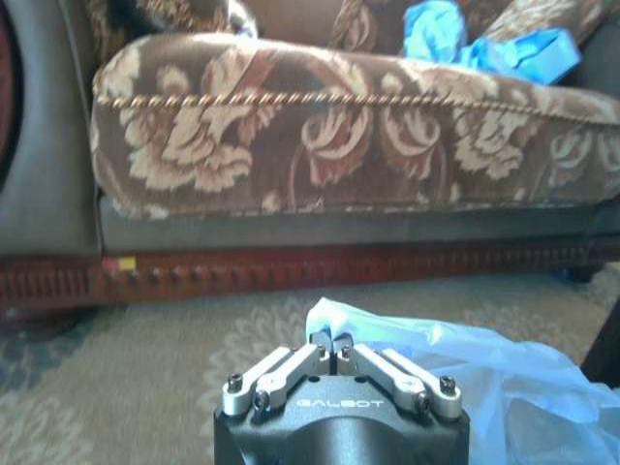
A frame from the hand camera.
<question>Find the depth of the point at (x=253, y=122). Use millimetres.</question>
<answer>525 mm</answer>
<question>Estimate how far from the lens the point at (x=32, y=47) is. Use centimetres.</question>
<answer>47 cm</answer>
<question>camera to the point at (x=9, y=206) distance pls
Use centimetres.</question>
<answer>53 cm</answer>
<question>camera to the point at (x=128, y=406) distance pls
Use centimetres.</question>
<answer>58 cm</answer>
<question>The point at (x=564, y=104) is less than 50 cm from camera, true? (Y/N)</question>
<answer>N</answer>
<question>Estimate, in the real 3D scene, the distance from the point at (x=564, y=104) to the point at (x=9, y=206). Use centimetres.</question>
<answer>115 cm</answer>
